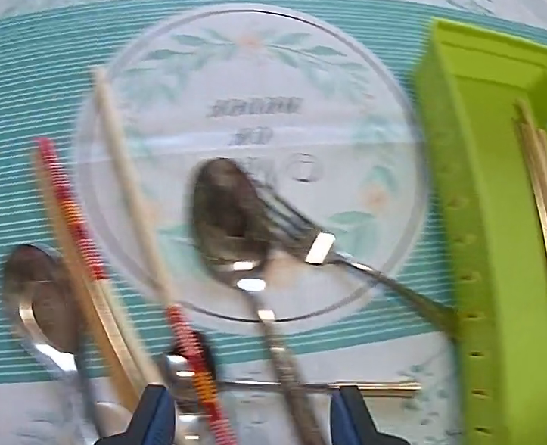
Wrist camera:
Please tell me the depth of point (65, 184) as seen from the camera. (Unit: centimeters) Roughly is fine.
23

From the camera, how far is point (345, 267)? (Unit: centimeters) Roughly is fine.
24

Depth of point (119, 150) from the viewer? (Unit: centimeters) Roughly is fine.
24

closer to camera: point (362, 420) or point (508, 306)?
point (362, 420)

What's the range from the camera to point (87, 360)? (Unit: centimeters) Roughly is fine.
21

Where along the depth axis is point (95, 79), counting from the camera? (Unit: centimeters) Roughly is fine.
25

What is the true 3D distance from point (87, 360) to point (362, 420)? (Unit: centimeters) Roughly is fine.
16

Using depth, how far is point (95, 79) from point (119, 150)? (Unit: centimeters) Roughly is fine.
5

